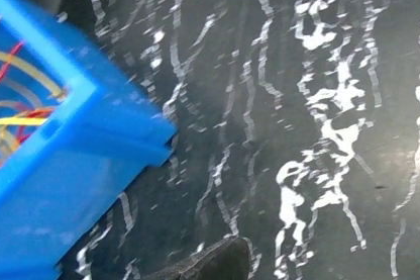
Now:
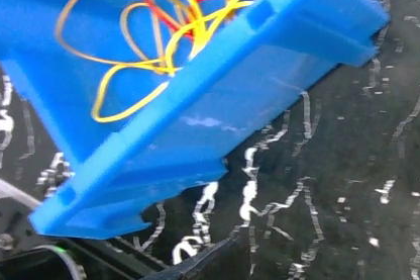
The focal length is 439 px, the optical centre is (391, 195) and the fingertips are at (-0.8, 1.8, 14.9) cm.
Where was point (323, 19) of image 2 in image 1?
[110, 129]
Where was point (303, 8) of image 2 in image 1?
[86, 121]
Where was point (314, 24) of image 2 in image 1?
[103, 133]
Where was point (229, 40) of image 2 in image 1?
[28, 151]
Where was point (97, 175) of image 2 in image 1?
out of view
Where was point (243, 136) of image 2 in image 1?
[73, 241]
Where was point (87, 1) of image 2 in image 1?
out of view
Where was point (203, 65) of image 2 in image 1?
[11, 170]
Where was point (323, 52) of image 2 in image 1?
[124, 155]
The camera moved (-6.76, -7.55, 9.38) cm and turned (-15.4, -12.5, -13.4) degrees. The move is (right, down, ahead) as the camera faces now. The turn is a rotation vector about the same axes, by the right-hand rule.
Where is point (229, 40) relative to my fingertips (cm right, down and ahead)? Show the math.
Match in image 1: (28, 151)
Lens distortion: small
With the camera's turn undone = (28, 151) rotated by (15.4, 12.5, 13.4) degrees = (175, -29)
Disparity in y = -29 - 40 = -69 px
Pixels from centre = -29 - 195 = -224 px
Depth = (focal length · move down - pixels from centre · move ahead) / disparity = (439 · (-7.55) - (-224) · 9.38) / (-69) = (-3314.45 - (-2101.12)) / (-69) = -1213.33 / (-69) = 17.6 cm
Right of the camera = (x - centre x) · depth / focal length = (229 - 391) · 17.6 / 439 = -6.5 cm
Down from the camera = (y - centre y) · depth / focal length = (40 - 195) · 17.6 / 439 = -6.2 cm
Offset = (right, down, depth) - fingertips = (-6.5, -6.2, 17.6) - (-0.8, 1.8, 14.9) = (-5.7, -8.0, 2.7) cm
Between the fingers? no
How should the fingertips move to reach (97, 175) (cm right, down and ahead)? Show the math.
Match in image 1: out of view, so can't triangulate
Estimated depth ≈ 20.0 cm
Right of the camera ≈ -13.6 cm
Down from the camera ≈ -0.9 cm
Offset = (right, down, depth) - fingertips = (-13.6, -0.9, 20.0) - (-0.8, 1.8, 14.9) = (-12.8, -2.7, 5.1) cm
Between the fingers? no
